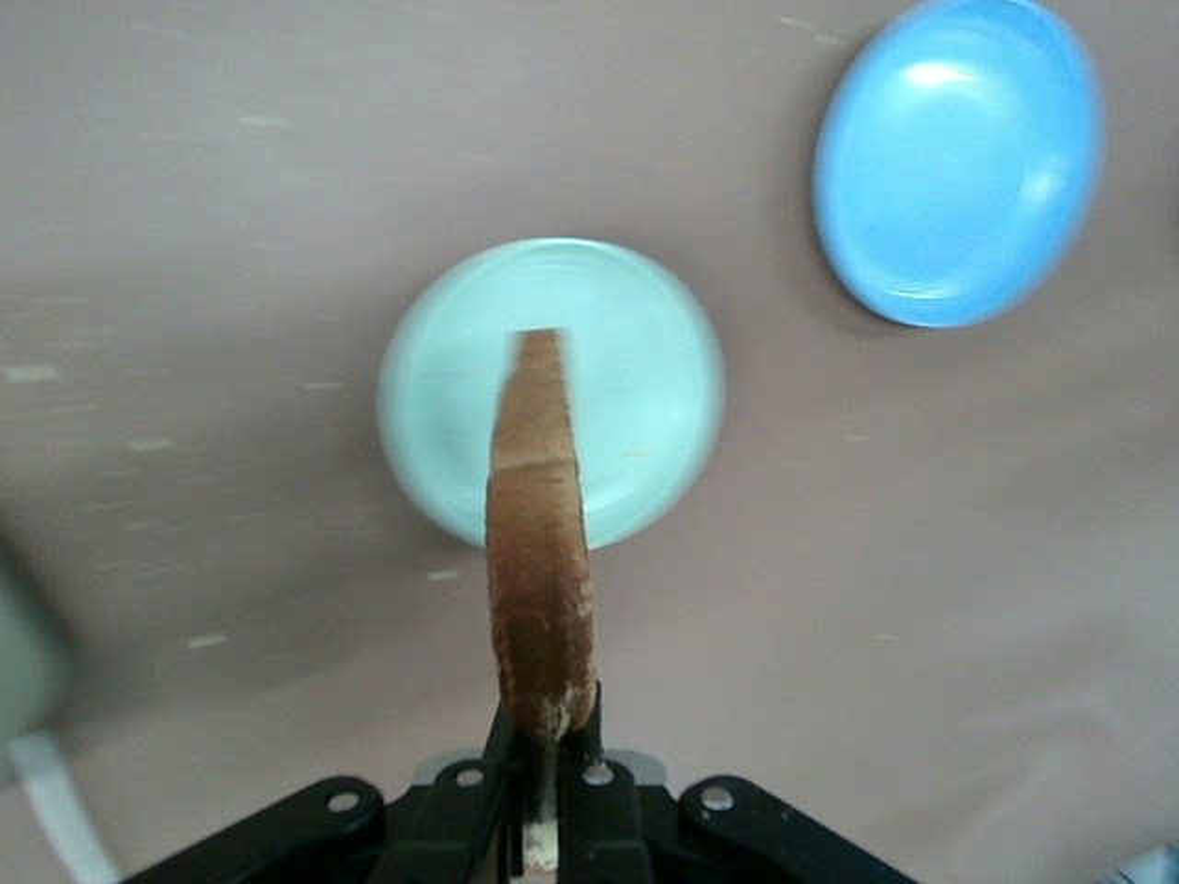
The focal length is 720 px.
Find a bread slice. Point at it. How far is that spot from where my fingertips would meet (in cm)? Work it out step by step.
Where the fingertips would meet: at (550, 719), depth ≈ 16.4 cm
Bread slice: at (538, 551), depth ≈ 12.5 cm
Forward = object depth - fingertip depth = 12.5 - 16.4 = -3.9 cm
Right of the fingertips ≈ 0.0 cm
Down from the fingertips ≈ -4.4 cm
Straight-line distance = √(forward² + right² + down²) = √((-3.9)² + 0.0² + (-4.4)²) = 5.9 cm
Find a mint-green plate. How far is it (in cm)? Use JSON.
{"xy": [636, 387], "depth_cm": 46.4}
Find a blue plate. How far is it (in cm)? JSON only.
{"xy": [958, 166], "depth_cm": 46.8}
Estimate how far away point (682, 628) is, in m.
0.55
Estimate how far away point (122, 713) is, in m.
0.46
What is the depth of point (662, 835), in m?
0.11
